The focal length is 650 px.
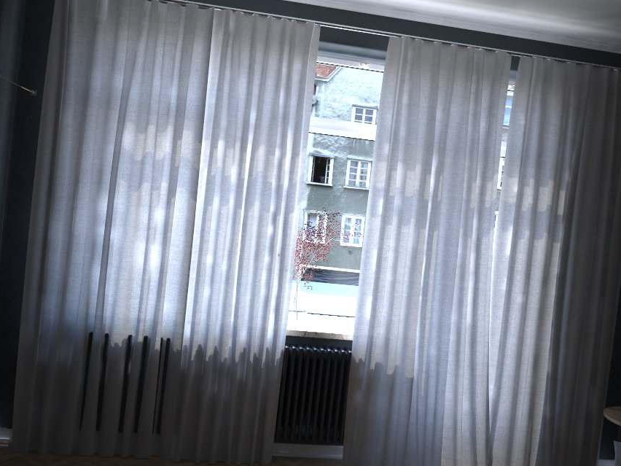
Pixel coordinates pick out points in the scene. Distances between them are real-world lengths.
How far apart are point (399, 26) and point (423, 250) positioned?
1.49 meters

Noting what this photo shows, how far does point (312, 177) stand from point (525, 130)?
4.72 feet

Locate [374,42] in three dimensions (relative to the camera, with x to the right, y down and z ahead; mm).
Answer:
(420, -1255, 4264)

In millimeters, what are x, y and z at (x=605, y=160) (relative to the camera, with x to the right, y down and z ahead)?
(1976, -490, 4400)

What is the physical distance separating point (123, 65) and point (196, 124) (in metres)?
0.55

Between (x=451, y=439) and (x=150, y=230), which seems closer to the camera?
(x=150, y=230)

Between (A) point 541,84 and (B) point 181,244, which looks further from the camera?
(A) point 541,84

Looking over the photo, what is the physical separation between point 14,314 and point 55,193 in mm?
802

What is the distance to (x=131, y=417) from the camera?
391cm

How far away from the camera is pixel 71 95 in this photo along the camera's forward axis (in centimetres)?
379

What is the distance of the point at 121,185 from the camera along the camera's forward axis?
12.7 ft

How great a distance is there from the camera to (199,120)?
12.8 ft

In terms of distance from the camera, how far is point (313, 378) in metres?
4.13

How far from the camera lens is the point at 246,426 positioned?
4.03m

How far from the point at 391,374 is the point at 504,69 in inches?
82.9

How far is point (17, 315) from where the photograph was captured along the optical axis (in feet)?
12.9

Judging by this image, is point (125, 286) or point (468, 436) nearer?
point (125, 286)

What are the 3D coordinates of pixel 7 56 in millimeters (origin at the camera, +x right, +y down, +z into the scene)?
(-1736, -1011, 3638)

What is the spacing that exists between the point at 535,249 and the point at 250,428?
2.18m

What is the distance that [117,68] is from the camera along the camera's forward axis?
3838 millimetres

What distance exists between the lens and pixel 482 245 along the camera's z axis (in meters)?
4.22
